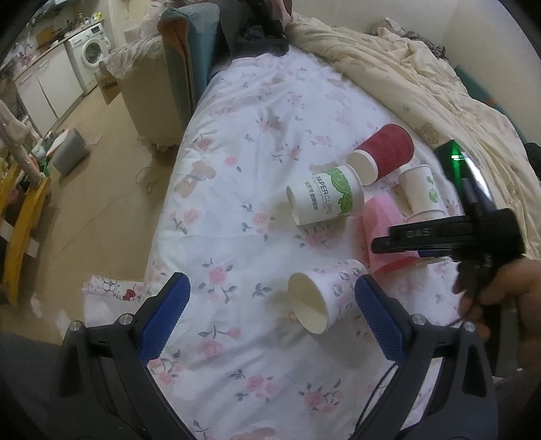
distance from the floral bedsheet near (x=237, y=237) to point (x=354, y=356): 210mm
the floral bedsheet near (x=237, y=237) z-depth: 251mm
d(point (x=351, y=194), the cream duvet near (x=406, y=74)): 661mm
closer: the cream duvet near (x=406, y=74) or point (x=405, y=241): point (x=405, y=241)
